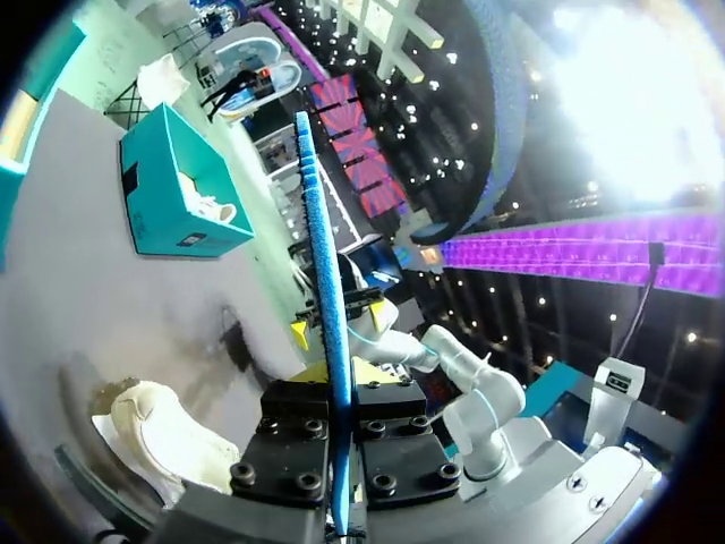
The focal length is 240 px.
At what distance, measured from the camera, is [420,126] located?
219.53 inches

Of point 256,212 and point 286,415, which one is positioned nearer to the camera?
point 286,415

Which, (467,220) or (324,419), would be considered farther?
(467,220)

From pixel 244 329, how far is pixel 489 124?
5.356 m

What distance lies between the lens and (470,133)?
167.81 inches

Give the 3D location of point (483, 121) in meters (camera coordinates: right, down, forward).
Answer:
(2.707, -3.137, 3.779)

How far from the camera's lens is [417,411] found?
2.72 inches

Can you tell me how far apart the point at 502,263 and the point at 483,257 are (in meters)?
0.651

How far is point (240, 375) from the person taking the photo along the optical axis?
1.543 ft

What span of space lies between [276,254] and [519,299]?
241.28 inches

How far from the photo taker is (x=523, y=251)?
14.106ft

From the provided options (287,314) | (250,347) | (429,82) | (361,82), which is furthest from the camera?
(361,82)

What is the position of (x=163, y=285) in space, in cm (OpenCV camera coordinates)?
(-36.0, 2.6, 34.8)

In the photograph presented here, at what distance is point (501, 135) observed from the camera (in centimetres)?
323.9

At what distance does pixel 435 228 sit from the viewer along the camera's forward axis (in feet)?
22.372

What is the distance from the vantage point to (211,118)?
402.6 centimetres

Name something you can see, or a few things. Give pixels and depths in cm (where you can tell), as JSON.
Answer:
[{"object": "insole", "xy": [323, 282], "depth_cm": 7.7}, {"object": "sneaker", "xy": [147, 424]}]

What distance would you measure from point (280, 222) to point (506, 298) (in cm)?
697.8
